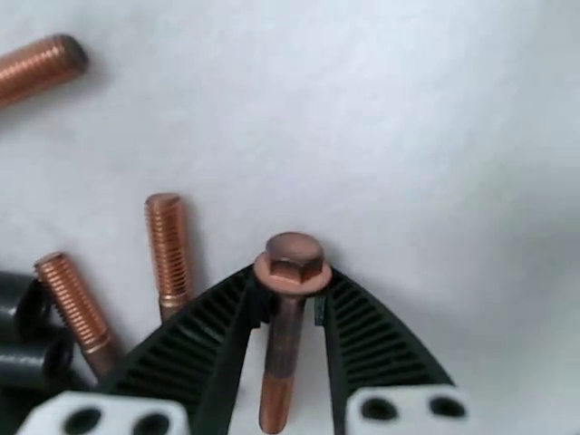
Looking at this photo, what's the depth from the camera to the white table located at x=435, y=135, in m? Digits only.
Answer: 0.109
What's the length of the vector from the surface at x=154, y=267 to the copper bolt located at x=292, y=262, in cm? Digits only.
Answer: 4.4
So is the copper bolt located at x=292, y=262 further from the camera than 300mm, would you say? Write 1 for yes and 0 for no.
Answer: 0
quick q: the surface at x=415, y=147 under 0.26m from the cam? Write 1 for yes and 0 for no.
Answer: 1
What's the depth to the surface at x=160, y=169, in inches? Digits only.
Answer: 4.5
